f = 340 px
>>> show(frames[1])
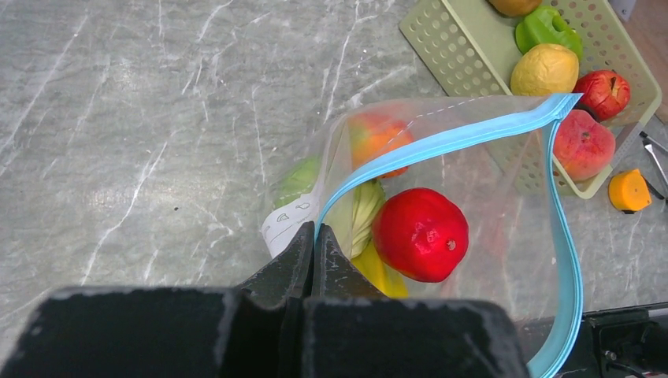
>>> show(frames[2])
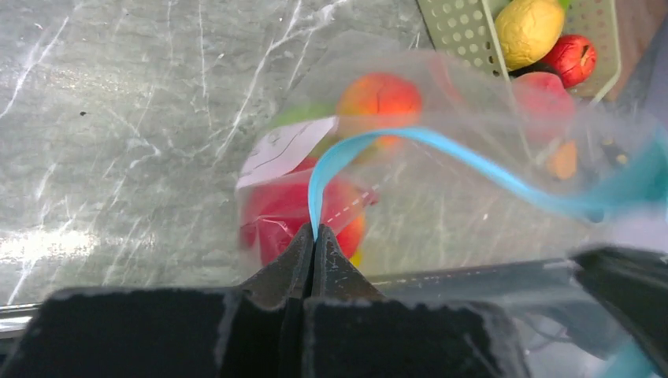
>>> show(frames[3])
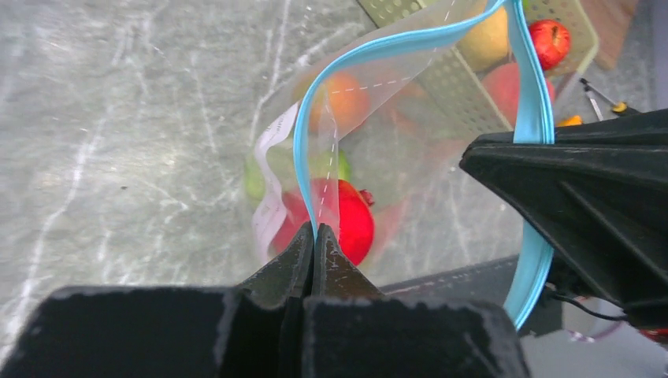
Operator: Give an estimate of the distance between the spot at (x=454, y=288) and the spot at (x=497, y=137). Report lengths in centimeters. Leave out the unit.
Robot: 36.2
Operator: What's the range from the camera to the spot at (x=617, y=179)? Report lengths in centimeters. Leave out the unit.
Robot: 10.4
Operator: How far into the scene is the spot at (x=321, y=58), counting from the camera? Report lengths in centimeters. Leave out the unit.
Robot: 37.7
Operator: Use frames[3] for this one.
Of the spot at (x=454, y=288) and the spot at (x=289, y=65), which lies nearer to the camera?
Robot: spot at (x=289, y=65)
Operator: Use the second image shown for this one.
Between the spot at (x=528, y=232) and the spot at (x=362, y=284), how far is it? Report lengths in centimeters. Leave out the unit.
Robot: 54.9
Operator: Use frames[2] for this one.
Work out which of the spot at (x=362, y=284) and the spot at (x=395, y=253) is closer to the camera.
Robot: spot at (x=362, y=284)
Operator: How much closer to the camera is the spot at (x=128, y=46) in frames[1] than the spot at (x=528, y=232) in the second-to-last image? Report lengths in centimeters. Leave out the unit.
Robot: 22.8
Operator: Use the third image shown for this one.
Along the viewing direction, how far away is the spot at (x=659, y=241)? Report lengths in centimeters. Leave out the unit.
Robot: 11.2
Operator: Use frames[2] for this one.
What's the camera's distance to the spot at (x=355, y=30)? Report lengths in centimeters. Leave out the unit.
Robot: 33.0
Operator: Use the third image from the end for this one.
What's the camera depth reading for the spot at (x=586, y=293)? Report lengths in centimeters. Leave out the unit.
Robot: 46.7
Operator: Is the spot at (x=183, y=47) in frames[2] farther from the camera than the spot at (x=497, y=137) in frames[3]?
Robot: Yes
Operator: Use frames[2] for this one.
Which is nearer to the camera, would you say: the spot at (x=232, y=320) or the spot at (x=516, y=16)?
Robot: spot at (x=232, y=320)
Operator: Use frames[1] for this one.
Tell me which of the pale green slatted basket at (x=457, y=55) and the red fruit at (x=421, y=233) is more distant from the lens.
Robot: pale green slatted basket
